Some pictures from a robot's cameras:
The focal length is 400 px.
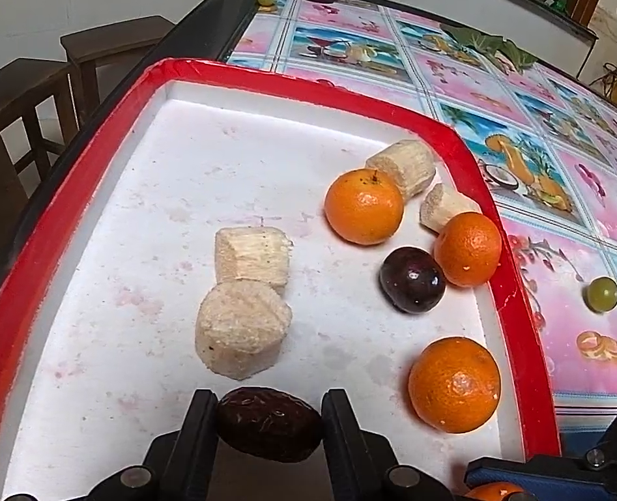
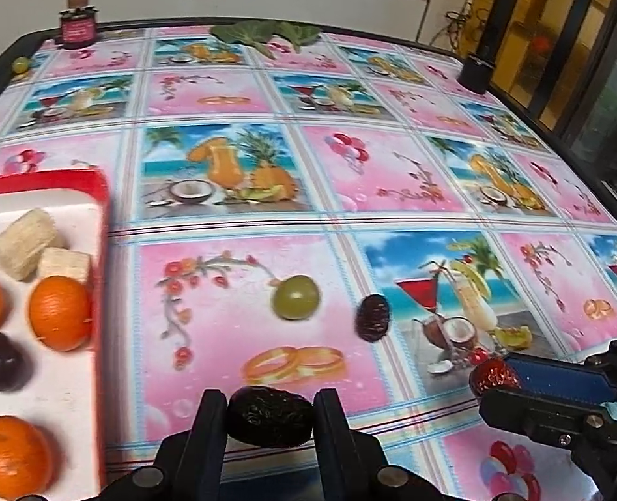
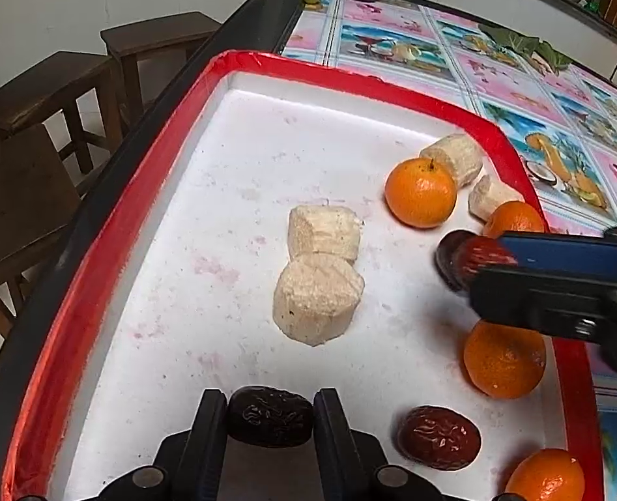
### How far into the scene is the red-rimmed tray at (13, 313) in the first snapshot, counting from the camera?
108 mm

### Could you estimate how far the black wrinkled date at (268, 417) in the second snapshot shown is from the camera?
107 mm

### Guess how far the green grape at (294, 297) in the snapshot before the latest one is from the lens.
212 mm

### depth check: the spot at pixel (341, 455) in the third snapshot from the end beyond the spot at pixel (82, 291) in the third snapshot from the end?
No

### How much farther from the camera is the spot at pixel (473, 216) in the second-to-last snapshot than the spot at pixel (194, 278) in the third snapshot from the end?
179 mm

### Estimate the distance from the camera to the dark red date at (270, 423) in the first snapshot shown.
102 mm

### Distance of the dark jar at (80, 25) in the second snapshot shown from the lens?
465 mm

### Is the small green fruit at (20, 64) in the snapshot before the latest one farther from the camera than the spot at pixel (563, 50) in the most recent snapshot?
No

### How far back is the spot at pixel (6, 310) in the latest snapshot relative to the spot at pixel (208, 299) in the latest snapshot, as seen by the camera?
413 mm

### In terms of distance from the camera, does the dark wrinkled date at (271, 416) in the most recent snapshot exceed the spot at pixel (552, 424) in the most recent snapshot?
No

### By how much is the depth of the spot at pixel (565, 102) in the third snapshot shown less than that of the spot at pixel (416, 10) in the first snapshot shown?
187 mm

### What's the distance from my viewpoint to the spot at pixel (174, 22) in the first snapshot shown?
1205 mm

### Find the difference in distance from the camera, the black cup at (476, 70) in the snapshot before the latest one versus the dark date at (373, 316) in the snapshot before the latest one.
403 mm

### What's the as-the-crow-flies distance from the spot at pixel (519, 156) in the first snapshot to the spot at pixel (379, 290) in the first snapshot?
249 mm

